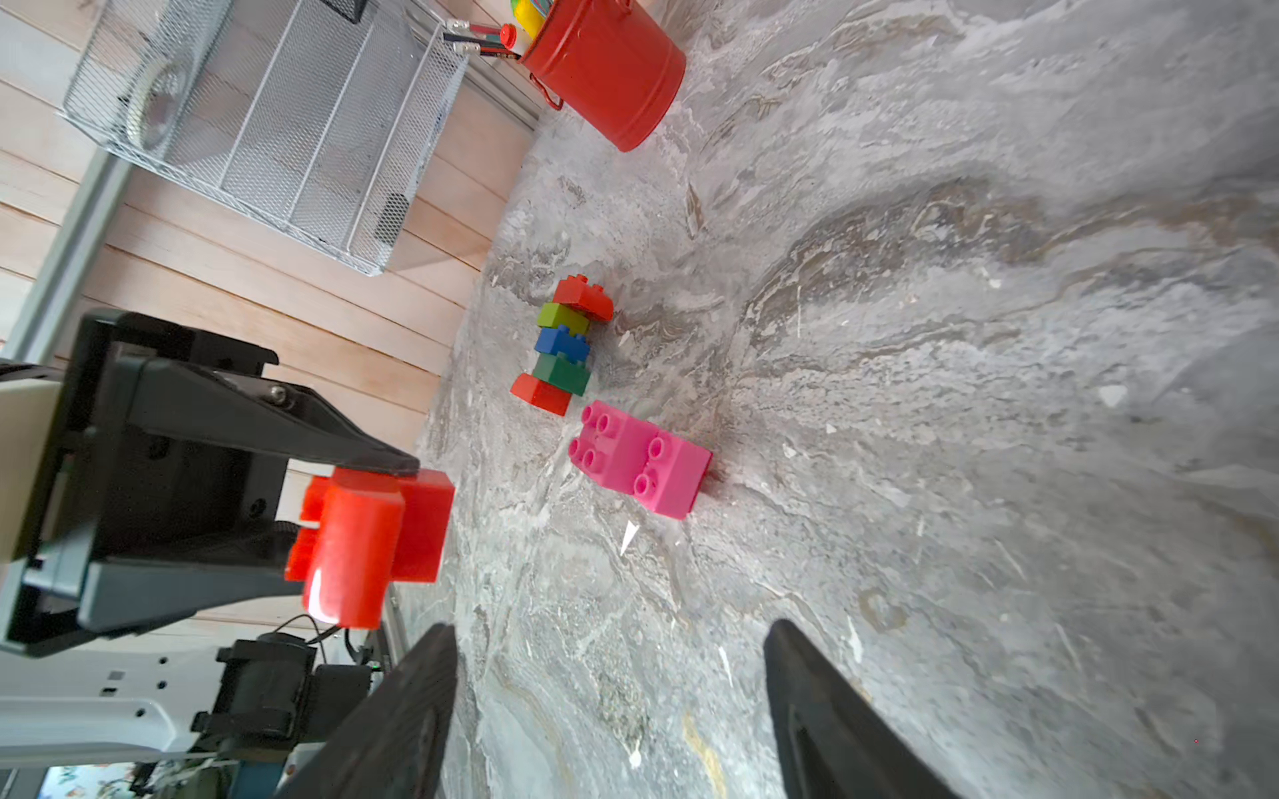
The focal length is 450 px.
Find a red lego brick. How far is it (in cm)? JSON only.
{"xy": [583, 297], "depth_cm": 34.1}
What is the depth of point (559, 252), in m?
0.493
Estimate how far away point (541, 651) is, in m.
0.291
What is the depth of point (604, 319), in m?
0.354
